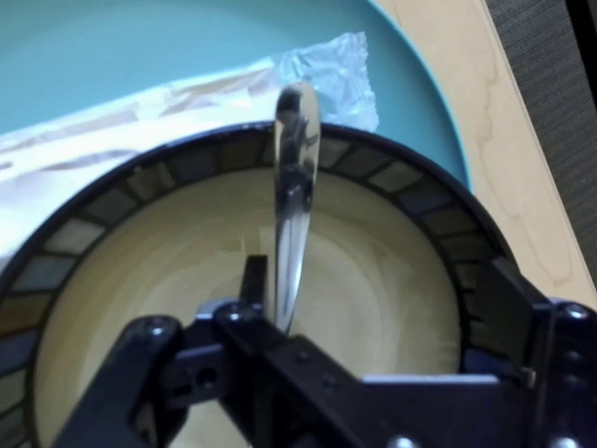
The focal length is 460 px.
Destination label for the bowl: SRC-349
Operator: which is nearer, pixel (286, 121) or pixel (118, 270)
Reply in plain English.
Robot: Looks like pixel (286, 121).
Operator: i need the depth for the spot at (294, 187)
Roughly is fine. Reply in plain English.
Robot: It's 0.14 m away.
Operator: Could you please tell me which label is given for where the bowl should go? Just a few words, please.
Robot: SRC-349
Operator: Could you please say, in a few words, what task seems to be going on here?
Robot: Handling a shiny utensil at a bowl
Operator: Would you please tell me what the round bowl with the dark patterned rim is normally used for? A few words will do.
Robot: Holding or serving food
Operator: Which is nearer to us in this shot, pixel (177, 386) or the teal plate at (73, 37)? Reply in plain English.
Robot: Pixel (177, 386) is nearer the lens.
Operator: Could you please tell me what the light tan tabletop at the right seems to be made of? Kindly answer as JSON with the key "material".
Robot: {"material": "wood"}
